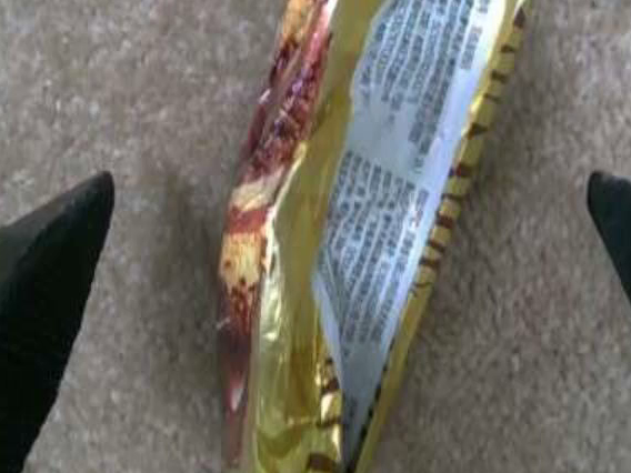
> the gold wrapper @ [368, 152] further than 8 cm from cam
Yes
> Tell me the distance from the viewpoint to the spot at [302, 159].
Approximately 10.9 cm
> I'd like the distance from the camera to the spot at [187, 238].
Approximately 14.4 cm
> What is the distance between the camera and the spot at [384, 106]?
Approximately 11.9 cm
